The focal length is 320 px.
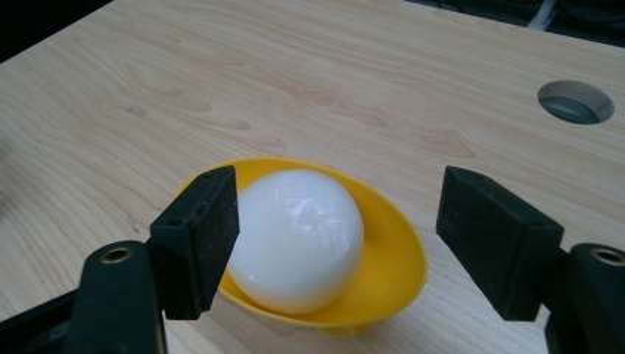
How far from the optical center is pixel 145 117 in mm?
293

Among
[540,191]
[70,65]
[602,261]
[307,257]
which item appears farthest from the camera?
[70,65]

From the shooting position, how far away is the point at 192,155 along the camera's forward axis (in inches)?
10.16

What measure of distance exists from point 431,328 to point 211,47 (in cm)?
33.4

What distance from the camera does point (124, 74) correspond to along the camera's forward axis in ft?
1.107

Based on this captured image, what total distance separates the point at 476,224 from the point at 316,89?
22.7 cm

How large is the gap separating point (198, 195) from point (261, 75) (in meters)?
0.250

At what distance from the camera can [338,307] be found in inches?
5.63

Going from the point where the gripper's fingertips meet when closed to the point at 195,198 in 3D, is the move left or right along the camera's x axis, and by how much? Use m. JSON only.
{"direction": "left", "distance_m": 0.038}

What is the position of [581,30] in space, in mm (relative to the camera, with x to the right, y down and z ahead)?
(1140, -623, 1340)

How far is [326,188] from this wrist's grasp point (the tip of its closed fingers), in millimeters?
38

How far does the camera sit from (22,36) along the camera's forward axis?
463mm

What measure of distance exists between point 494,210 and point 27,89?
1.492 ft

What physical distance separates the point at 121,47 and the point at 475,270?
1.401 ft

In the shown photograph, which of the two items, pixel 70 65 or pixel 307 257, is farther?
pixel 70 65

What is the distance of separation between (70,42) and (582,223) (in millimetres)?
541

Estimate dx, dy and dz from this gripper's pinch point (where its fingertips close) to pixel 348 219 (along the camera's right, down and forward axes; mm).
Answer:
(7, 10, 29)

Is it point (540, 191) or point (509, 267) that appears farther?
point (540, 191)

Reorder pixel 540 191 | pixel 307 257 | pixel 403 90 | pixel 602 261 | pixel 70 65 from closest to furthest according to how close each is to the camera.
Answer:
pixel 602 261, pixel 307 257, pixel 540 191, pixel 403 90, pixel 70 65

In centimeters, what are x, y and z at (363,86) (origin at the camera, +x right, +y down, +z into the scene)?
(4.6, -8.1, 28.4)

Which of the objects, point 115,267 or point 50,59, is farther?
point 50,59

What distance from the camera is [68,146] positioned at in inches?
11.12

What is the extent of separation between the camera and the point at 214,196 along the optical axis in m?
0.083

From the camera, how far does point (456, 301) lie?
17.3 centimetres

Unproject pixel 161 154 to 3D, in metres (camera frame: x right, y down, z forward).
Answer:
(-0.124, -0.020, 0.263)

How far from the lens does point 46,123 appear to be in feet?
1.008

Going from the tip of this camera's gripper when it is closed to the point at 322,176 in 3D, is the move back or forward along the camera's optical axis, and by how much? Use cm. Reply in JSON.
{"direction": "forward", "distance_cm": 4.4}
